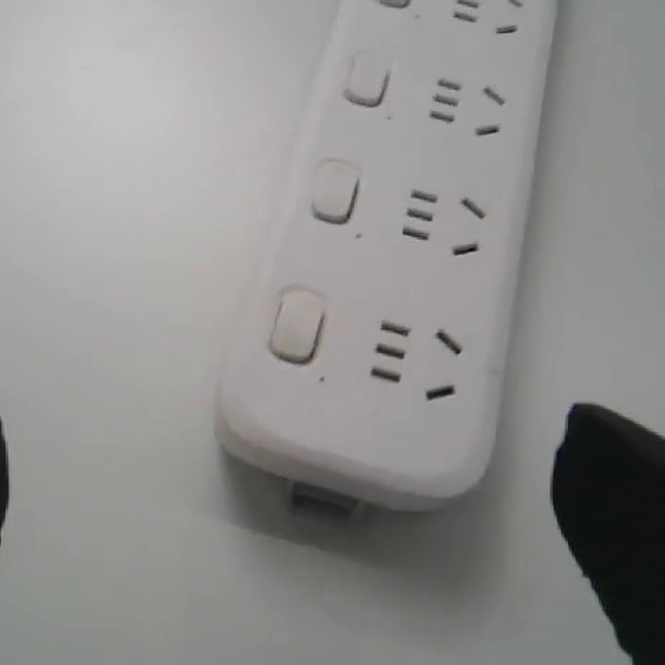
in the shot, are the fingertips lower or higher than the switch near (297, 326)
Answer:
Lower.
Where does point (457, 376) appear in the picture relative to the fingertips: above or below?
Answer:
Above.
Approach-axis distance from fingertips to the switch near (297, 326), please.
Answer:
Approximately 5.4cm.
